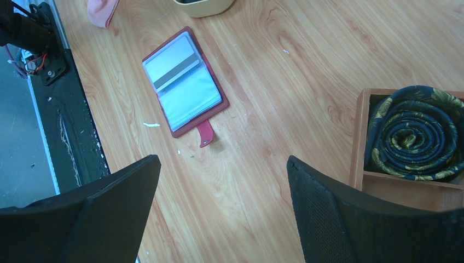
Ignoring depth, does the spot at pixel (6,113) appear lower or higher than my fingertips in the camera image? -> higher
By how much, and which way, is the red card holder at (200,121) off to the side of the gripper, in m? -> left 0.039 m
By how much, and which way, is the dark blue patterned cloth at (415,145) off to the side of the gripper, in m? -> right 0.191 m
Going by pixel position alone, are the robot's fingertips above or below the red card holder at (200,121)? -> below
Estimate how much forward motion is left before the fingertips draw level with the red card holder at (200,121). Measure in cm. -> 16.1 cm
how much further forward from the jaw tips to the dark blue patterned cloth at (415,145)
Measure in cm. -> 5.8 cm
